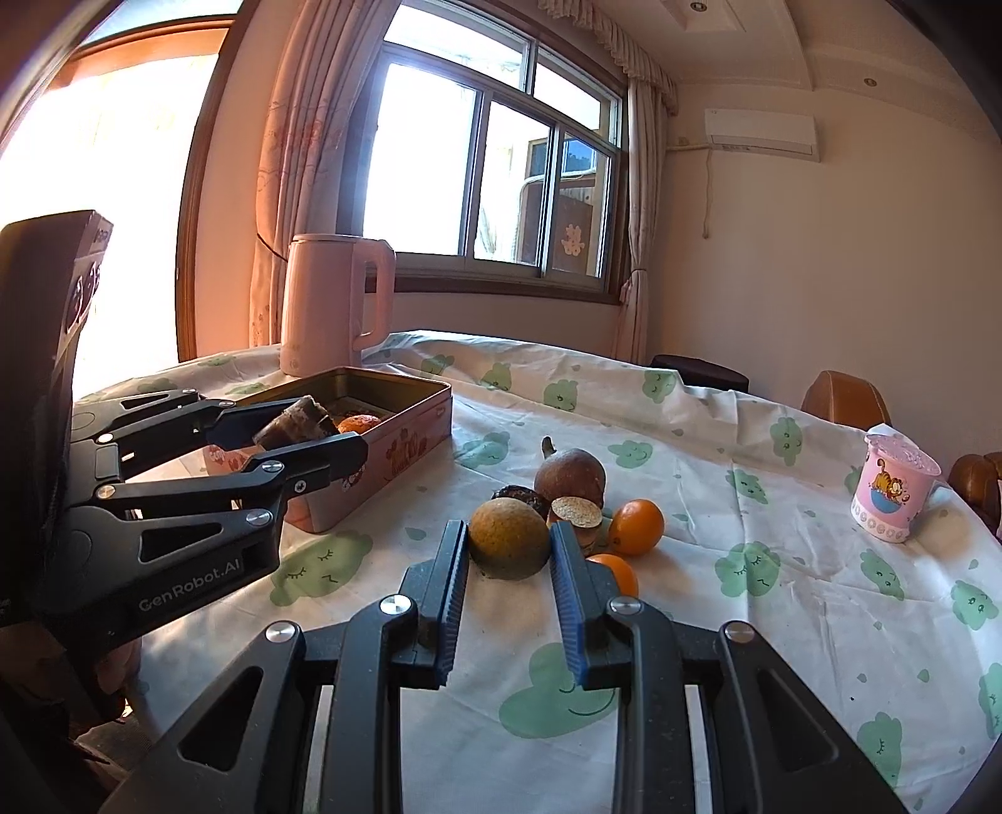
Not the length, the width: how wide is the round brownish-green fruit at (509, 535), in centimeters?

2.3 centimeters

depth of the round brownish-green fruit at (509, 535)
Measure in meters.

0.108 meters

